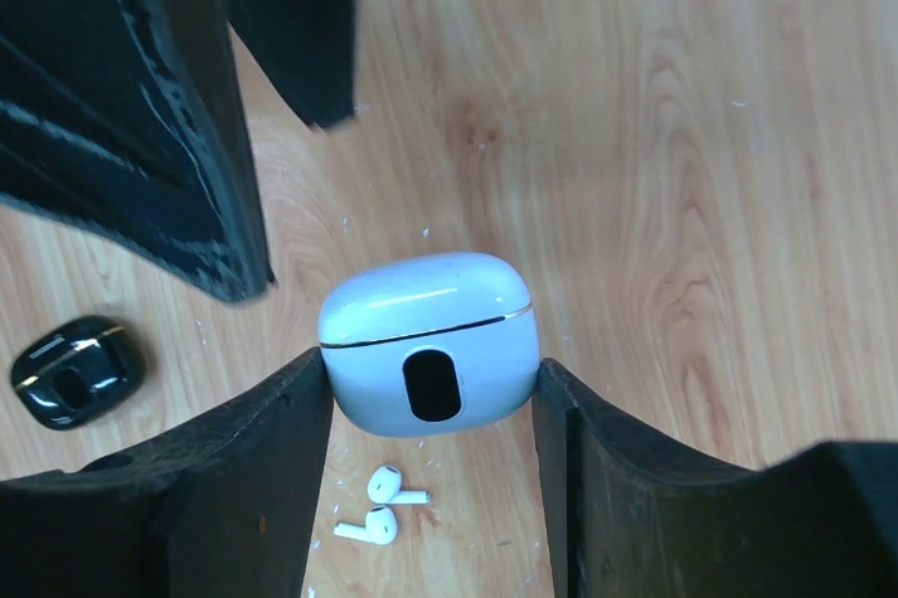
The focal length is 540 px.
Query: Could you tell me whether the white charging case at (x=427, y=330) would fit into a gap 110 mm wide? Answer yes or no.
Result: Yes.
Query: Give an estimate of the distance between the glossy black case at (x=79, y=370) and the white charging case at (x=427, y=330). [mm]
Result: It's about 200 mm.
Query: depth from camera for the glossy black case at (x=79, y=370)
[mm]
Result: Estimated at 240 mm.
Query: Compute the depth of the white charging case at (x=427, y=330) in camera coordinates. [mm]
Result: Maybe 124 mm.
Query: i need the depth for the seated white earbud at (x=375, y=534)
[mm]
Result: The seated white earbud at (x=375, y=534) sits about 268 mm away.
